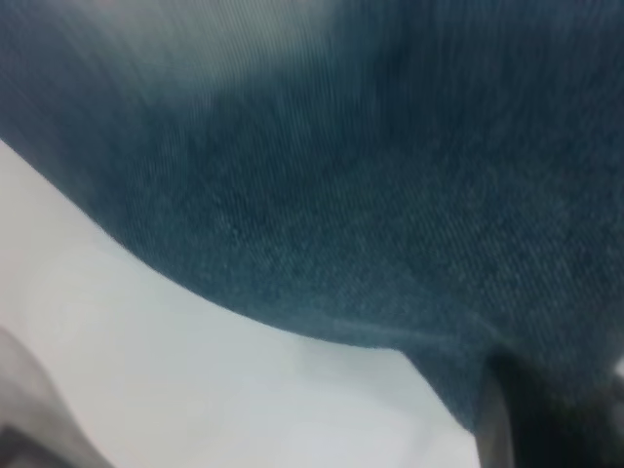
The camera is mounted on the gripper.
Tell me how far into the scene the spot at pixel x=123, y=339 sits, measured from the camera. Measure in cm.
20.2

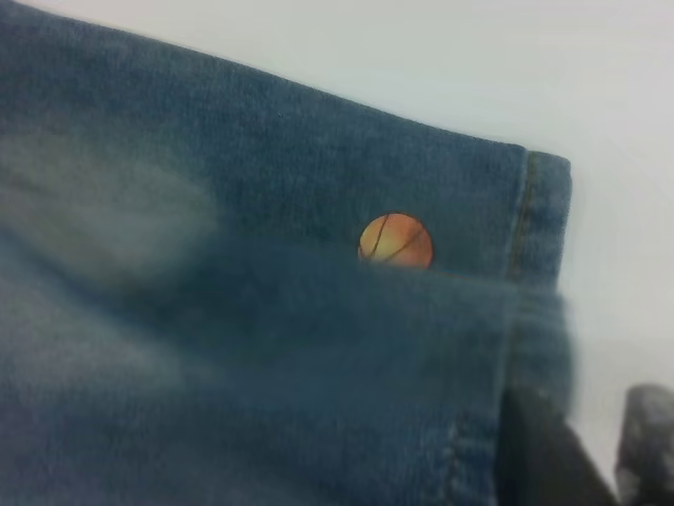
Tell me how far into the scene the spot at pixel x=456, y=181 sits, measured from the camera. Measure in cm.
25.0

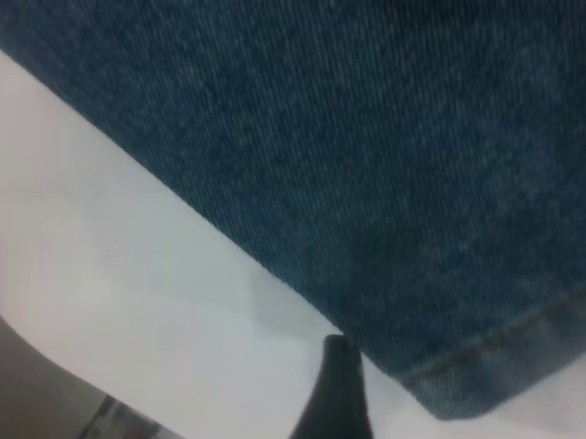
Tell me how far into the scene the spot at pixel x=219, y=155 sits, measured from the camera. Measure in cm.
11.6

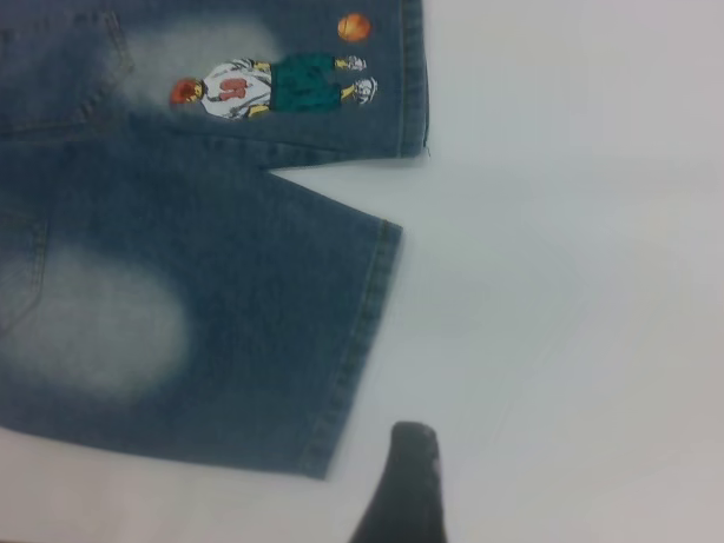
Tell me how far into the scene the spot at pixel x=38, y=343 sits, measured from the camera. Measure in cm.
51.5

